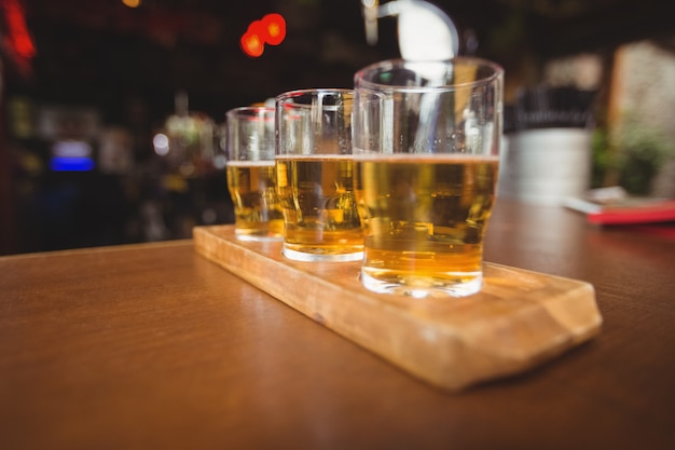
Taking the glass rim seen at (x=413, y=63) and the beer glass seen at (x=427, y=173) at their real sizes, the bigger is the beer glass.
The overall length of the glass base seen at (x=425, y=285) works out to 0.052 meters.
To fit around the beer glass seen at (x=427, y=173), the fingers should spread 0.061 meters.
